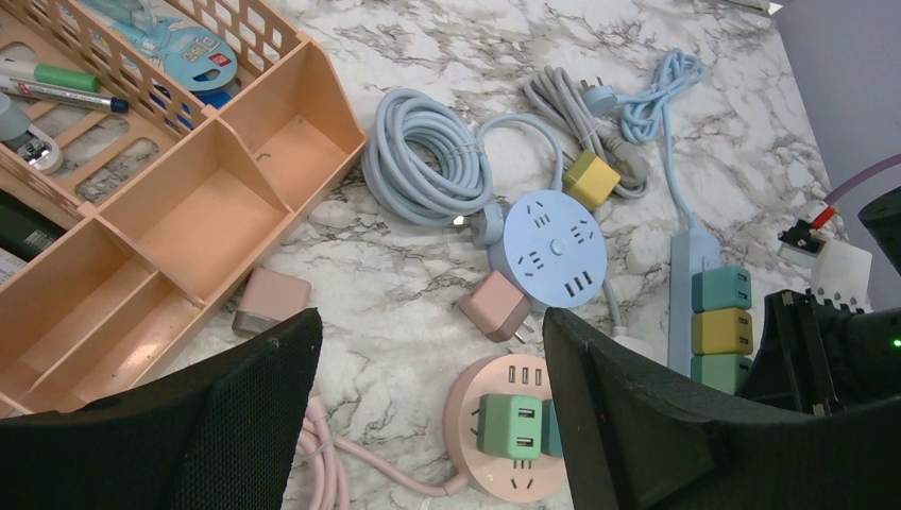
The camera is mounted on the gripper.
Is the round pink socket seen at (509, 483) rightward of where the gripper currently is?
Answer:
yep
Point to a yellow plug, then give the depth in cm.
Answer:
(589, 179), 43.7 cm
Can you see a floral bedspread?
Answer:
nope
